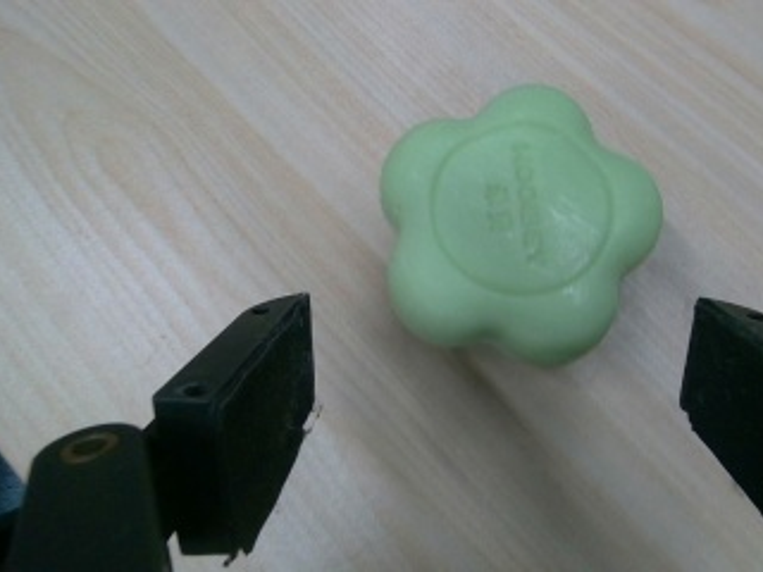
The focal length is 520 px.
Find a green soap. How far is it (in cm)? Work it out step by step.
Location: (523, 210)
Edge pixels: (522, 89), (522, 356)
Span in the image = 356 - 89 = 267 px
Physical span ≈ 6.0 cm
Distance = focal length · physical span / span in the image = 520 · 6.0 / 267 = 11.7 cm
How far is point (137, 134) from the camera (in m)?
0.150
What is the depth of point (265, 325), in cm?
8.0
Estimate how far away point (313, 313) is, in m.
0.143
